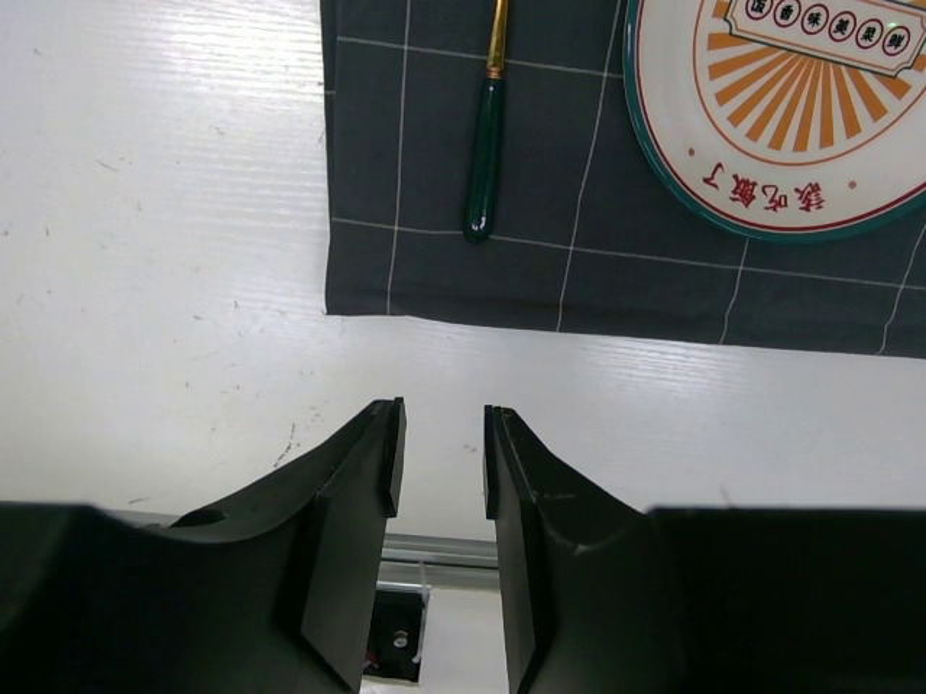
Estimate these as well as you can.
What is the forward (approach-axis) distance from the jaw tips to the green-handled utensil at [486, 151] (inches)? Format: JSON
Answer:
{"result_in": 7.0}
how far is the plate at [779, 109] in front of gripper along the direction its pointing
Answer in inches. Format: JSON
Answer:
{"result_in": 7.5}
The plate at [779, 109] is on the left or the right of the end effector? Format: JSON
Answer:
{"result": "right"}
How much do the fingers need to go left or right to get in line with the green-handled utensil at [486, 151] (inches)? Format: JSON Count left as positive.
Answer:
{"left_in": -0.7}
